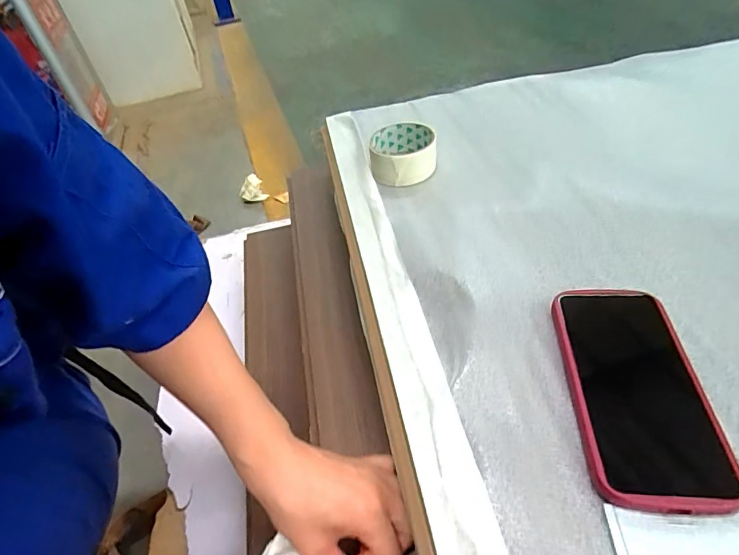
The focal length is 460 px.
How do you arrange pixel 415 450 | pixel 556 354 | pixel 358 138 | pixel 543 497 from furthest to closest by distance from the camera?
1. pixel 358 138
2. pixel 556 354
3. pixel 415 450
4. pixel 543 497

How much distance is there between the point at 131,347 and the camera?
1.034 feet

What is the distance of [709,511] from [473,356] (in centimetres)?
16.1

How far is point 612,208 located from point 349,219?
0.28m

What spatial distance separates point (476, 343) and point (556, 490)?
4.46 inches

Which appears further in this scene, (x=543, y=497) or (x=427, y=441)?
(x=427, y=441)

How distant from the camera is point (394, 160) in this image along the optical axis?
530mm

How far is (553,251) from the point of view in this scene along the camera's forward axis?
42.7cm

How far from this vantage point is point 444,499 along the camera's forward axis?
28.5 cm

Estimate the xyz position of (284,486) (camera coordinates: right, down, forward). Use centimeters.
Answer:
(-5.7, 13.9, 30.5)

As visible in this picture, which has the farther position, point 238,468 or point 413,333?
point 413,333

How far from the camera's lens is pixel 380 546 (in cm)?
31.1

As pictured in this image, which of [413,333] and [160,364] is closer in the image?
[160,364]

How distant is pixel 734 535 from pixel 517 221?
11.47 inches

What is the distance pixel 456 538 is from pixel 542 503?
2.21 inches

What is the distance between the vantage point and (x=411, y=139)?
0.59 meters

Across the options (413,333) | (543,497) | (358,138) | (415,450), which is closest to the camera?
(543,497)

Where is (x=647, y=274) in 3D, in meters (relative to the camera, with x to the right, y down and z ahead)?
(0.242, -0.002, 0.399)

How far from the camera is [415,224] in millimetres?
492

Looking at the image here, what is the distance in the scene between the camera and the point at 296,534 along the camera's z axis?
0.31 meters

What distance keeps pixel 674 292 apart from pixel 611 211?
0.373 ft

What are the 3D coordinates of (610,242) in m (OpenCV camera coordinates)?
(0.228, -0.033, 0.433)

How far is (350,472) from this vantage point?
13.03 inches
